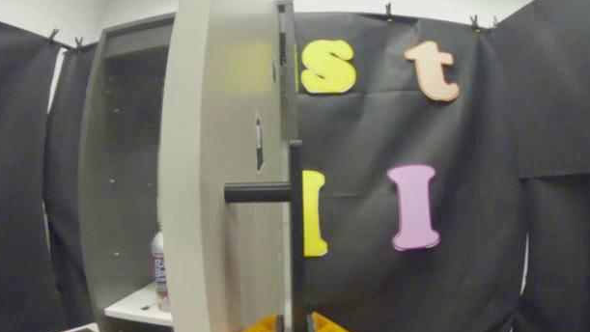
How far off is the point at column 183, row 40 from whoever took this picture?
4.8 inches, roughly.
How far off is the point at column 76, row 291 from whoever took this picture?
30.9 inches, roughly.
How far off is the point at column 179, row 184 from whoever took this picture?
4.5 inches, roughly.
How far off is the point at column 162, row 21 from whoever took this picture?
16.8 inches, roughly.
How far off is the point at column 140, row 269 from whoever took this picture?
21.3 inches, roughly.
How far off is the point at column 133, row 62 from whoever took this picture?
18.0 inches, roughly.
